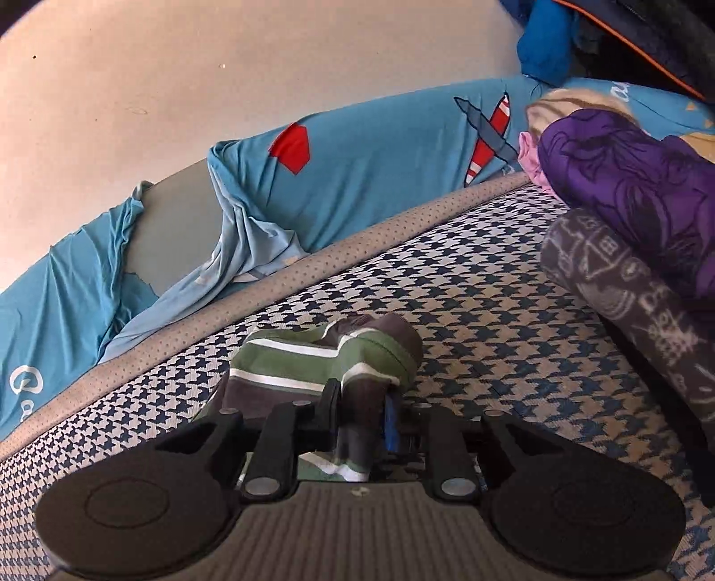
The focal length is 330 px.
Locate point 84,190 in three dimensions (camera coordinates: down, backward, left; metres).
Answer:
(-0.166, -0.319, 0.379)

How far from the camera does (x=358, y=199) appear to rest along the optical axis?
1.286 feet

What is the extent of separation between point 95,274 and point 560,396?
464 millimetres

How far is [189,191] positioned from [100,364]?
0.759ft

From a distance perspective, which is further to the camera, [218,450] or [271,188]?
[271,188]

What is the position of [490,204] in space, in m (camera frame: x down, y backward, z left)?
(-0.144, -0.412, -0.178)

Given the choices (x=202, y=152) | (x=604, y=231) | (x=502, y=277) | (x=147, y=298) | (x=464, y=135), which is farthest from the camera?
(x=464, y=135)

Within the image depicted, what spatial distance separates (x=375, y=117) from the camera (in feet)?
1.257

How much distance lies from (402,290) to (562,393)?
172 millimetres

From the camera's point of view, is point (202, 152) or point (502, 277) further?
point (202, 152)

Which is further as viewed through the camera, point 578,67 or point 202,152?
point 578,67

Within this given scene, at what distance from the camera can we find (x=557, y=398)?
0.608ft

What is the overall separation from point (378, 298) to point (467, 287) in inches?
3.24

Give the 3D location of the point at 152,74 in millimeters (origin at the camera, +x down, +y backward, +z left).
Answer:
(-318, -298, 279)

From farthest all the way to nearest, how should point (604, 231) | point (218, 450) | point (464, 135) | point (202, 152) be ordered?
point (464, 135)
point (202, 152)
point (604, 231)
point (218, 450)

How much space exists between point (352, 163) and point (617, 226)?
0.315 m

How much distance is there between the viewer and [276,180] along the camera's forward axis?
1.167 ft

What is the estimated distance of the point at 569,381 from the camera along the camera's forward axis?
191 mm

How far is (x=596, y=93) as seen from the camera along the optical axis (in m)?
0.337

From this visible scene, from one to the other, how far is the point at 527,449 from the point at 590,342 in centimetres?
18.9

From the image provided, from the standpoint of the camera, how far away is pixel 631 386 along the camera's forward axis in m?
0.168

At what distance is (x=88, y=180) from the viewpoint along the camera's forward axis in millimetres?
317

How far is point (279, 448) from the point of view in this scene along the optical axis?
72 mm
